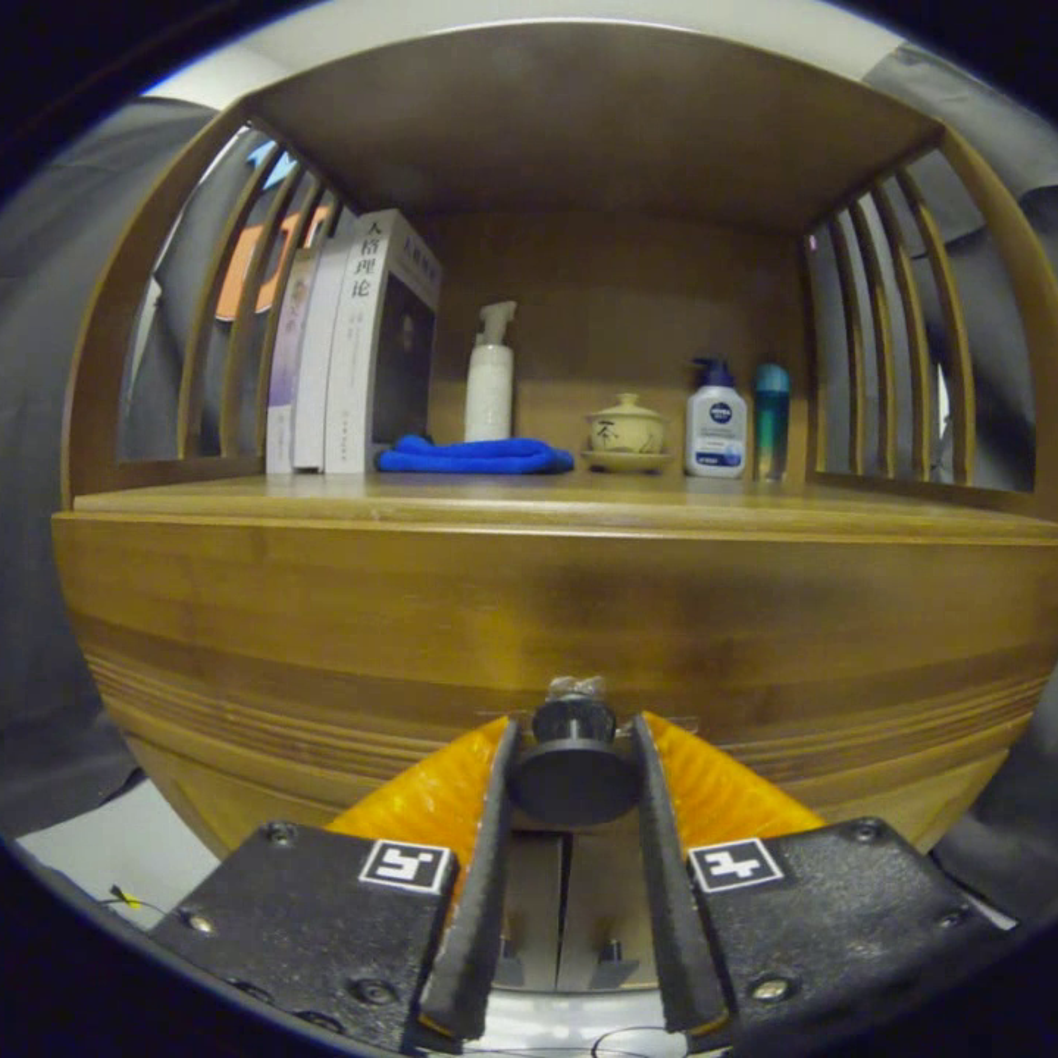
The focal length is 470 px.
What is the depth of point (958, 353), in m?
0.23
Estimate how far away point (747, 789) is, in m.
0.09
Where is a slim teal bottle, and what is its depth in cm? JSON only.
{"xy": [775, 384], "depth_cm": 44.7}
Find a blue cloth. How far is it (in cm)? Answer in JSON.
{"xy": [481, 457], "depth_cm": 34.9}
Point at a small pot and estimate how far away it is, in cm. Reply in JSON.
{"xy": [623, 428], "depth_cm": 40.8}
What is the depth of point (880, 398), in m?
0.34
